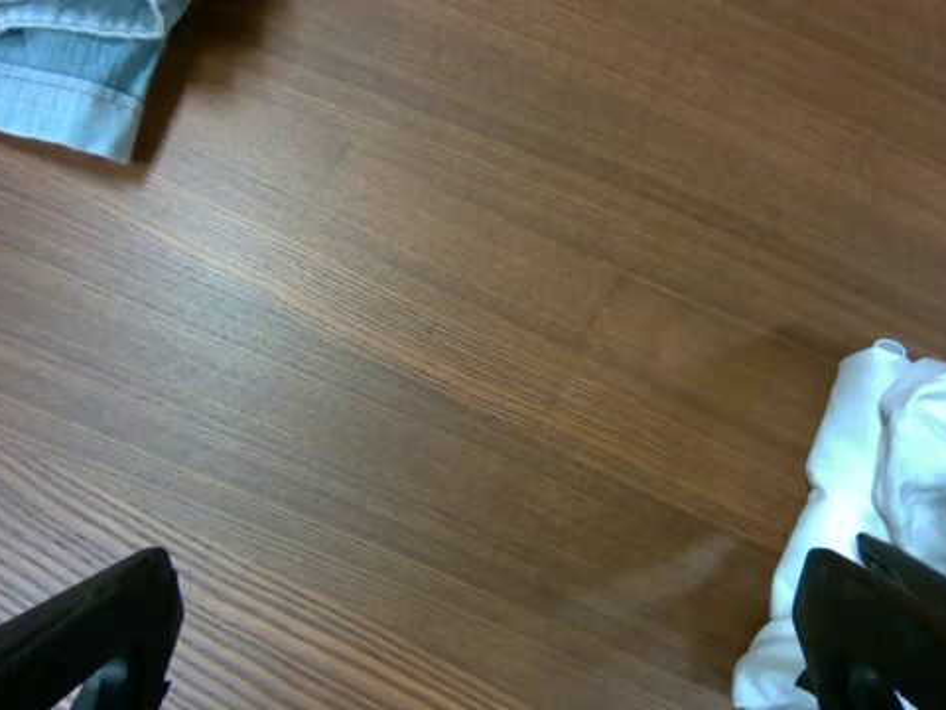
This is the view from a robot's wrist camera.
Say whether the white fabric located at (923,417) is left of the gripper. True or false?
false

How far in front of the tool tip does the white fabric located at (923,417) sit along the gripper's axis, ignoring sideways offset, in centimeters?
18.0 centimeters

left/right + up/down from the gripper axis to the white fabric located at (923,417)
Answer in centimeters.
19.8 centimeters right; 8.1 centimeters down

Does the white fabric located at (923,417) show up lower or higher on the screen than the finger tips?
higher

